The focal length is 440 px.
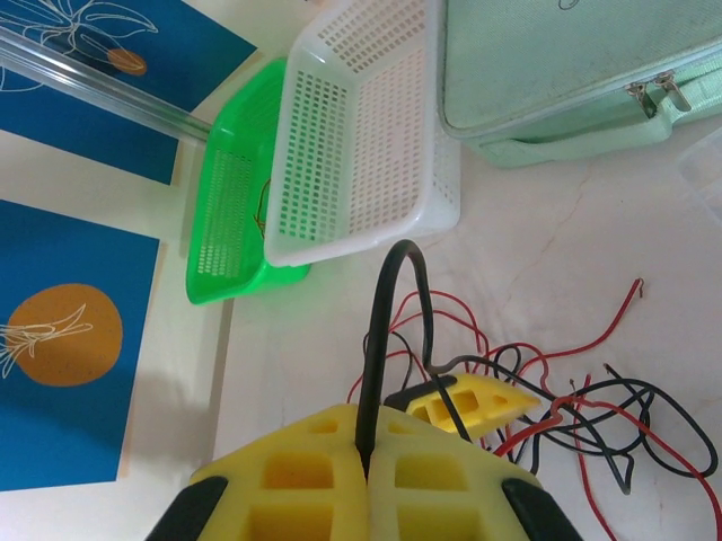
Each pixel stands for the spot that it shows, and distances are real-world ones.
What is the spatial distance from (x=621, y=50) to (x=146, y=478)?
2.824ft

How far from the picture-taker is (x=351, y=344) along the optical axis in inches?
22.05

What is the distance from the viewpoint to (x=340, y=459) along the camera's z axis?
0.228 ft

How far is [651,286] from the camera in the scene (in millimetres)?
331

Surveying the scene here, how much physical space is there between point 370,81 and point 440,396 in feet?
1.782

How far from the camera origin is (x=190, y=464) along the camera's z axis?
799mm

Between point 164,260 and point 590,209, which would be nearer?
point 590,209

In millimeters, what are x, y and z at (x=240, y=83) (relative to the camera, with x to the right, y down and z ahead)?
(-203, -322, 760)

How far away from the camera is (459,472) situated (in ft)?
0.225

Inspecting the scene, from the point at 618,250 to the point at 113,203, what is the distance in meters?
0.769

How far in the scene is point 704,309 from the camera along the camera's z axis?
0.304 m

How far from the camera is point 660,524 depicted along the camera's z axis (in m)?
0.296

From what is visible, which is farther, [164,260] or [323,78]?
[164,260]

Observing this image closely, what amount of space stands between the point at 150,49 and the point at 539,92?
619 millimetres

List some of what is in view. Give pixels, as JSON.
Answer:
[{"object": "black cable", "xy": [379, 327]}]

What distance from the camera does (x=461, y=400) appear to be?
8.36 inches

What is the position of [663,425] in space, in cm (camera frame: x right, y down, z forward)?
(21.3, 10.8, 30.7)
